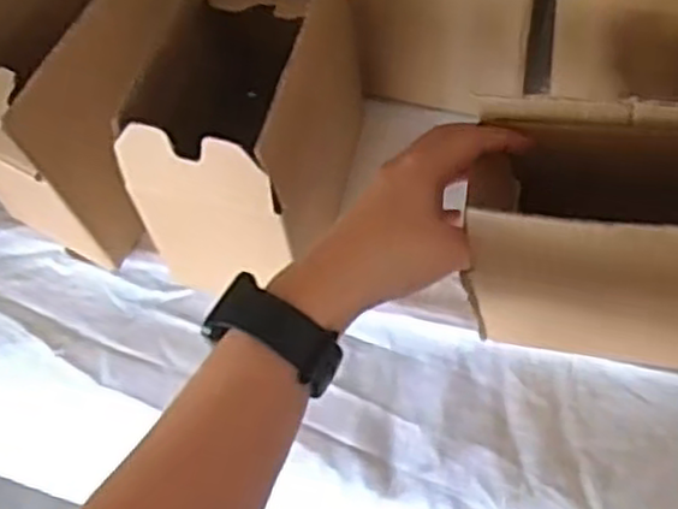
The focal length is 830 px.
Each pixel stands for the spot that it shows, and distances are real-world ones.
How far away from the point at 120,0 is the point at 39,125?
97mm

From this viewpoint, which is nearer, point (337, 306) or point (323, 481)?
point (337, 306)

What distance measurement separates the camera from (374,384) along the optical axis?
0.54m

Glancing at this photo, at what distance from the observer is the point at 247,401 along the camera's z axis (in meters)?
0.35

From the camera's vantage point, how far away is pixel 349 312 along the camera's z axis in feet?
1.27

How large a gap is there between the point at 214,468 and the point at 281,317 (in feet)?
0.23

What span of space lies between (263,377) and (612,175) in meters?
0.25

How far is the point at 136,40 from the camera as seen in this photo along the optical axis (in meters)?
0.55

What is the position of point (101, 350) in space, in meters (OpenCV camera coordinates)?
(-0.152, 0.061, 0.586)

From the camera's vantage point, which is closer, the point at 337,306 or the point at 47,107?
the point at 337,306

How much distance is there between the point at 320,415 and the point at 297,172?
151 millimetres

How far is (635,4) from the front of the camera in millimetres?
504

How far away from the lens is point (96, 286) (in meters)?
0.61

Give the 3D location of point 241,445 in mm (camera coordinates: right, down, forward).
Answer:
(-36, 74, 347)

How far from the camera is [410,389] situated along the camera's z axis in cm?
54.0

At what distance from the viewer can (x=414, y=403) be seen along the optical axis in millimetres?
534

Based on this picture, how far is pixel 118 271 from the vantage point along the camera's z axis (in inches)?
23.93

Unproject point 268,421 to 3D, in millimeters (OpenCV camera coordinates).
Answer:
(-26, 67, 354)

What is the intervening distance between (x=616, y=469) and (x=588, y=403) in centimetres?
4.2

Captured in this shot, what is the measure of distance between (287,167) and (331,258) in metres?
0.09

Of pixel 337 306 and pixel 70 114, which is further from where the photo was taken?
pixel 70 114
